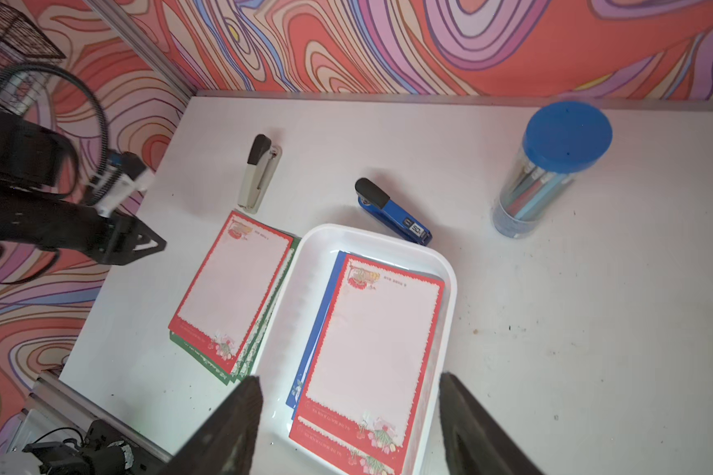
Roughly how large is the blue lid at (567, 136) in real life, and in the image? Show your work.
True size ≈ 6.9 cm
Endpoints: (556, 172), (579, 102)
Size in the image = sqrt((579 - 556)^2 + (172 - 102)^2) = 74 px
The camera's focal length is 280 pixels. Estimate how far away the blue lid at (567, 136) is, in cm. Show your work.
Depth = focal length * true size / size in the image = 280 * 6.9 / 74 = 26.1 cm
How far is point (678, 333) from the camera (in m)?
0.348
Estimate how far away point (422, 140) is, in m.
0.538
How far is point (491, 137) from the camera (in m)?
0.502
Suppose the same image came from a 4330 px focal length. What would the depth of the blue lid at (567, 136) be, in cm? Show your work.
Depth = focal length * true size / size in the image = 4330 * 6.9 / 74 = 403.7 cm
